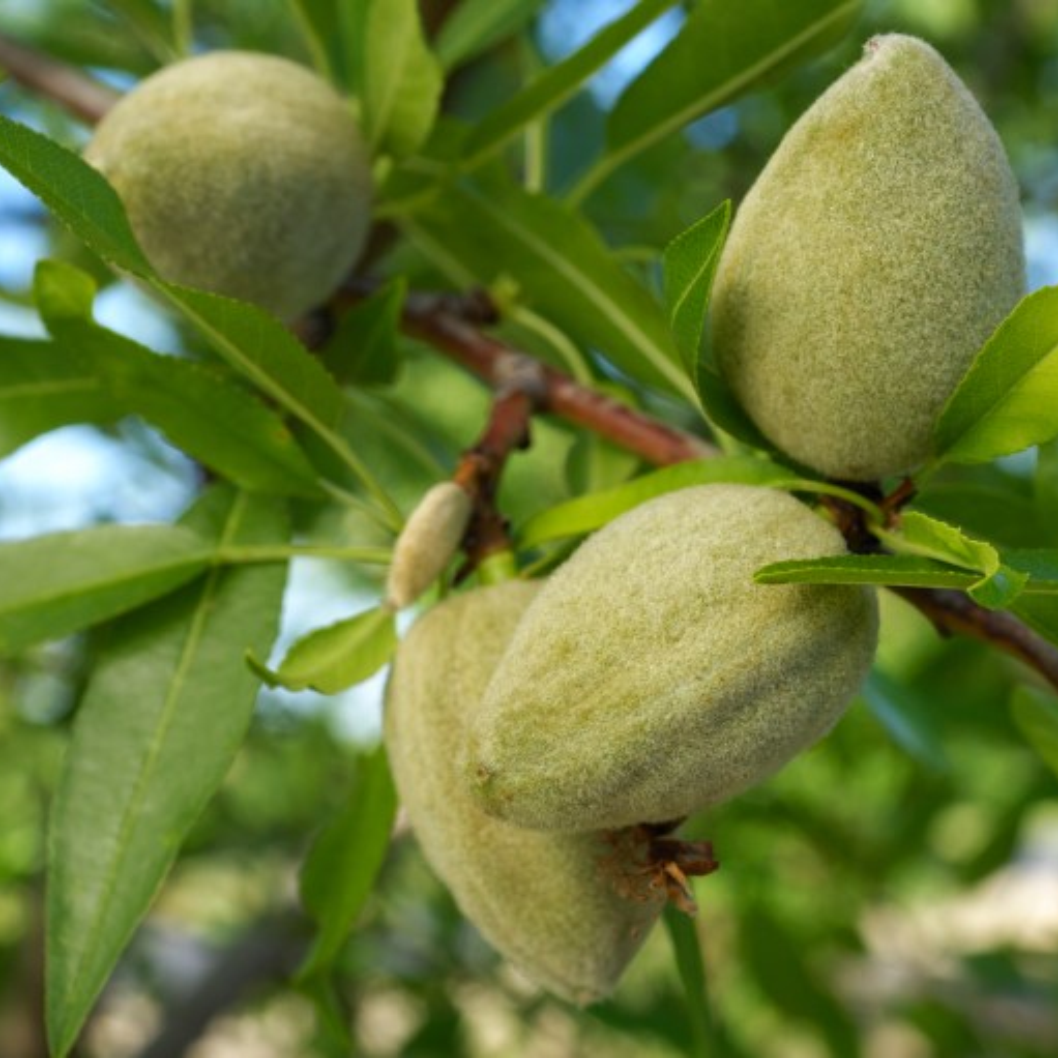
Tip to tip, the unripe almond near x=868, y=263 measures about 3.8 cm.
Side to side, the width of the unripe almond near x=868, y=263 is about 2.5 cm.
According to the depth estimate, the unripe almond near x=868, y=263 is 20.3 cm from the camera.
